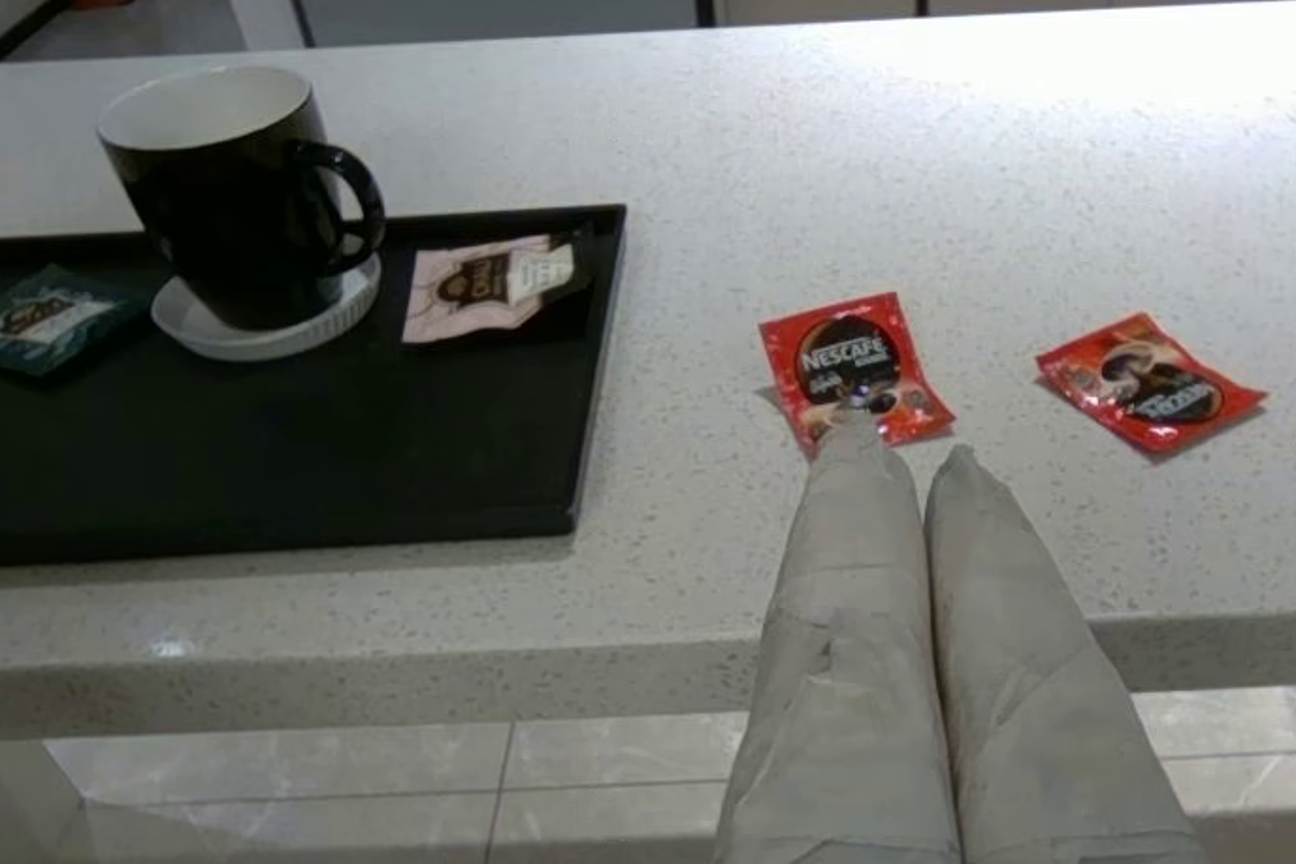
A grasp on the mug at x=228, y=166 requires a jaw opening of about 88 millimeters.
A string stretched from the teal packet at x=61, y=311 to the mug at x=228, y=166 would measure 147 millimeters.
